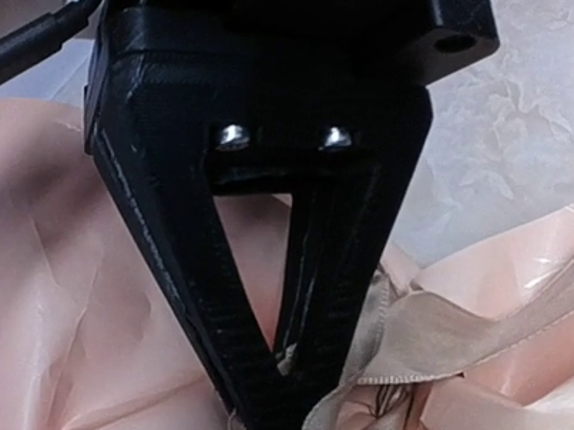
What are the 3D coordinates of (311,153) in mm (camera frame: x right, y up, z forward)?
(4, 12, 94)

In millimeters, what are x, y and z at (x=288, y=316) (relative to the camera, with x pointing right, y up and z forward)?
(0, -22, 105)

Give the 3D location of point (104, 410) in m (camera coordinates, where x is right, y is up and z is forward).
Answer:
(-0.051, -0.054, 0.127)

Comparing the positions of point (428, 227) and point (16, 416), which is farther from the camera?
point (428, 227)

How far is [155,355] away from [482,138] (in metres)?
0.18

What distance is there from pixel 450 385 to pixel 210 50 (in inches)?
3.51

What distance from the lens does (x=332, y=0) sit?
0.08 metres

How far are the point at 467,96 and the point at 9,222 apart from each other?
22.8 cm

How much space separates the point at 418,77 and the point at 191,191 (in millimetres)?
51

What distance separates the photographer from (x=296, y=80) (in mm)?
89

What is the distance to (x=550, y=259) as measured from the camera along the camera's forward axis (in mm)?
142

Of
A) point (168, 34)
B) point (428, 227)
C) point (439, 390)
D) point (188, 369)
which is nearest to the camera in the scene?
point (168, 34)

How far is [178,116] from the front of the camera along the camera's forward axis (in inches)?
3.17

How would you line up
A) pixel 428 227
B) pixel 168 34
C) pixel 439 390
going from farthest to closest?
1. pixel 428 227
2. pixel 439 390
3. pixel 168 34

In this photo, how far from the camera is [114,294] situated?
138 millimetres

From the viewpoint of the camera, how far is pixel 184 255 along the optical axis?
85mm

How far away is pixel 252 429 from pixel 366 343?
34mm

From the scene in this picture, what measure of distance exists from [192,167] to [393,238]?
0.15m

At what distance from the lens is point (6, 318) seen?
133mm

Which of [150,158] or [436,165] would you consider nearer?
[150,158]

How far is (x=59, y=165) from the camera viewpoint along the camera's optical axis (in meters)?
0.14

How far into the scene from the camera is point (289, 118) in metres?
0.09
